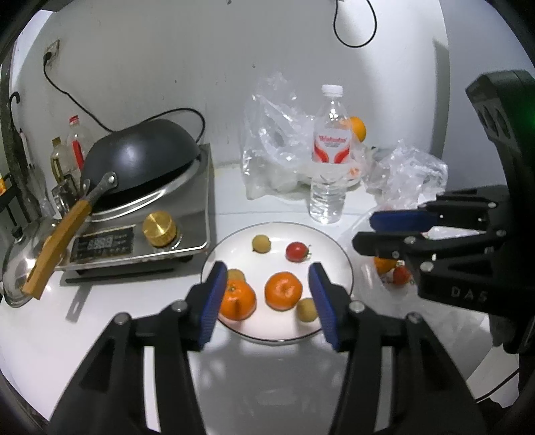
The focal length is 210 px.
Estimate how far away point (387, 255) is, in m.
0.12
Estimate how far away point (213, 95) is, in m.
0.50
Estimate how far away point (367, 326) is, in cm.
6.2
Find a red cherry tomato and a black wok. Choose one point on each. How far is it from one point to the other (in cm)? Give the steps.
Red cherry tomato: pixel (297, 252), depth ≈ 25.9 cm
Black wok: pixel (140, 157), depth ≈ 30.2 cm
Offset in the image plane ≈ 29.9 cm
Depth offset = 30.2 - 25.9 = 4.3 cm
Straight-line distance = √(offset in the image plane² + depth offset²) = √(29.9² + 4.3²) = 30.2 cm
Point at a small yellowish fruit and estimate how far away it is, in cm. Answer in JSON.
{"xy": [307, 310], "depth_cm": 18.6}
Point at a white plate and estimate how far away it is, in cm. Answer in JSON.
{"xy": [329, 243], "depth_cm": 26.3}
